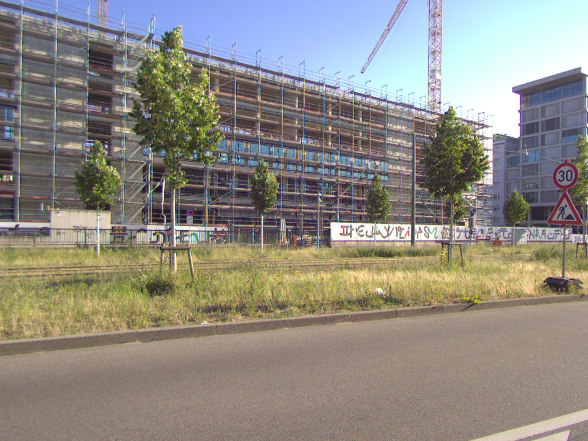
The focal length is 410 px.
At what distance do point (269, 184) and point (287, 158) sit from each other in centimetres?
2529

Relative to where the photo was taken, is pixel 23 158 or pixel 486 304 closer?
pixel 486 304

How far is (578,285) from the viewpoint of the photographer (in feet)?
30.8

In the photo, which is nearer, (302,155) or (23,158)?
(23,158)

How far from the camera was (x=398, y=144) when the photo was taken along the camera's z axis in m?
63.0

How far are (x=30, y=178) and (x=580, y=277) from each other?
138 ft

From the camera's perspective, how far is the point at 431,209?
2643 inches

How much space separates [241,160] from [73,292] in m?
41.6

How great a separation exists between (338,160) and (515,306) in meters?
48.1

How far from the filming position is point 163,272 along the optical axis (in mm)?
9024

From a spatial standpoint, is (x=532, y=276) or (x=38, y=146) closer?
(x=532, y=276)

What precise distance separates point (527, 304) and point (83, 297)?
8.28 meters

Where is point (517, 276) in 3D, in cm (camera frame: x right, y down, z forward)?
(563, 135, 1026)

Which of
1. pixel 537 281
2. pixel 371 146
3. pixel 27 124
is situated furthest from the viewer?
pixel 371 146

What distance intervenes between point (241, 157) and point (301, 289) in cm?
4180

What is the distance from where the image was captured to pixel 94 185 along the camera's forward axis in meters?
22.0

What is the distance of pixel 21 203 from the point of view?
37.4m

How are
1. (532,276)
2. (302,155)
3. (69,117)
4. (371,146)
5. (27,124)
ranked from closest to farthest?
(532,276) → (27,124) → (69,117) → (302,155) → (371,146)

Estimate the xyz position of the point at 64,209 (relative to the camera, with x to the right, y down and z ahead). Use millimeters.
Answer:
(-18827, -872, 34249)

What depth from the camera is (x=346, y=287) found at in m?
8.65

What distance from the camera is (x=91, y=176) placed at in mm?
21986

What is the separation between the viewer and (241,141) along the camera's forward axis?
49.1 m

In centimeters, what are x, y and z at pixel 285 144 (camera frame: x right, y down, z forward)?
(-108, -932, 5249)
